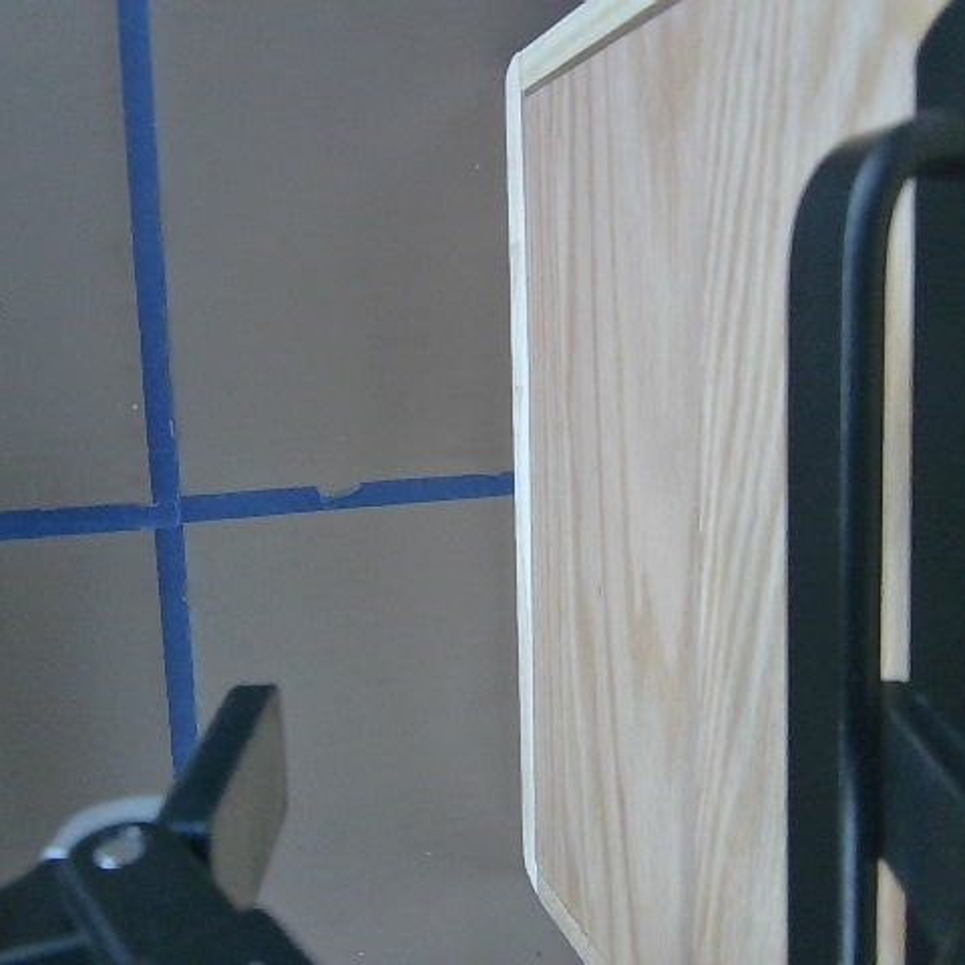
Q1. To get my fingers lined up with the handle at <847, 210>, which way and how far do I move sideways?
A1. Roughly 3.8 centimeters to the right for the handle at <847, 210>.

